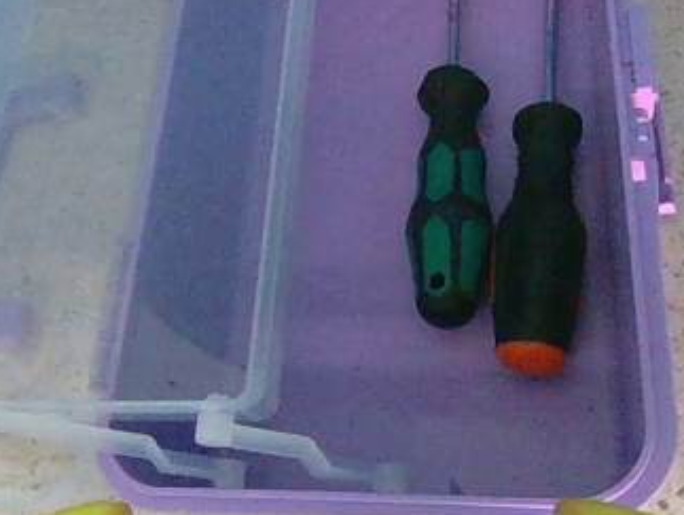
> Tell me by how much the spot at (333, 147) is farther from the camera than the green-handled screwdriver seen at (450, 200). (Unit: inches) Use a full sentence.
Seen from the camera, the spot at (333, 147) lies further off than the green-handled screwdriver seen at (450, 200) by about 2 inches.
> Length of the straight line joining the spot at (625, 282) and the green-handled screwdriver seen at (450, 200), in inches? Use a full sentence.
Measured in 3D, the distance from the spot at (625, 282) to the green-handled screwdriver seen at (450, 200) is 3 inches.
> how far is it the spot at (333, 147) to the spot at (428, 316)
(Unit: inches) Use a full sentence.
The real-world distance between the spot at (333, 147) and the spot at (428, 316) is approximately 4 inches.
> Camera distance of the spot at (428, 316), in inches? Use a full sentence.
The z-distance from the camera to the spot at (428, 316) is 11 inches.
